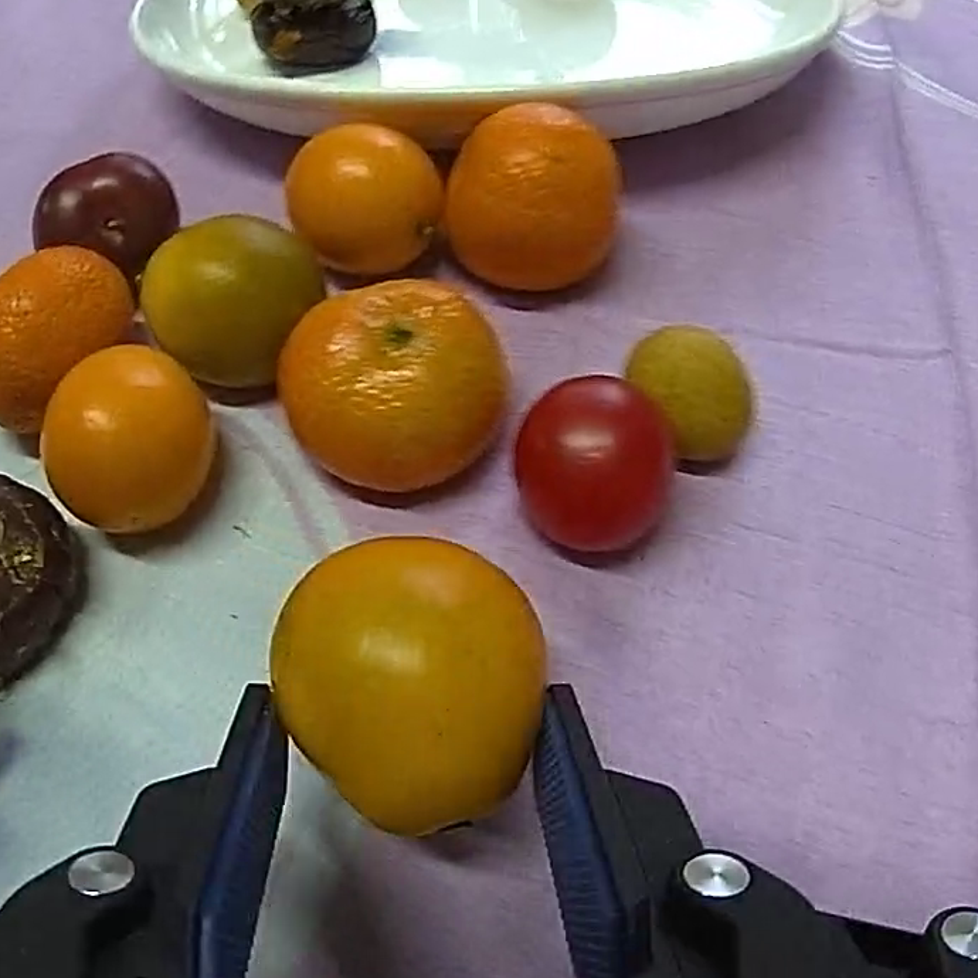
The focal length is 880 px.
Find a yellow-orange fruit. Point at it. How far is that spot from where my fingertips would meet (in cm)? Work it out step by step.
Where the fingertips would meet: pixel (419, 729), depth ~ 12.9 cm
Yellow-orange fruit: pixel (407, 681), depth ~ 10.2 cm
Ahead = object depth - fingertip depth = 10.2 - 12.9 = -2.7 cm
Right of the fingertips ~ -0.2 cm
Down from the fingertips ~ -1.4 cm
Total distance = sqrt(ahead**2 + right**2 + down**2) = sqrt((-2.7)**2 + (-0.2)**2 + (-1.4)**2) = 3.0 cm
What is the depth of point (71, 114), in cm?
29.4
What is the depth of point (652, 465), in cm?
14.5
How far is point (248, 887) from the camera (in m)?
0.09
